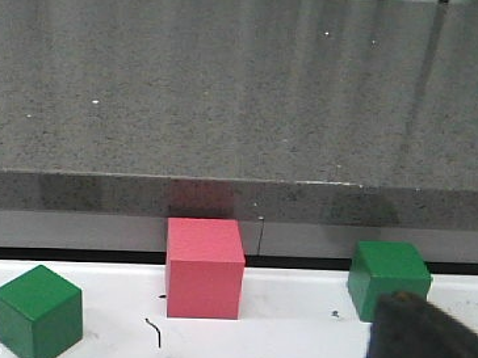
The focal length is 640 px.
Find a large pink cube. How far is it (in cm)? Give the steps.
Location: (204, 276)
Opposite edges: (203, 318), (206, 219)
Span in pixels = √((206 − 203)² + (318 − 219)²) = 99 px
Actual span ≈ 8.2 cm
Distance from the camera = focal length × actual span ÷ span in pixels = 640 × 8.2 ÷ 99 = 53.0 cm
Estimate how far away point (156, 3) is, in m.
1.03
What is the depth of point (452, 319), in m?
0.09
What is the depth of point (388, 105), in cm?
69.9
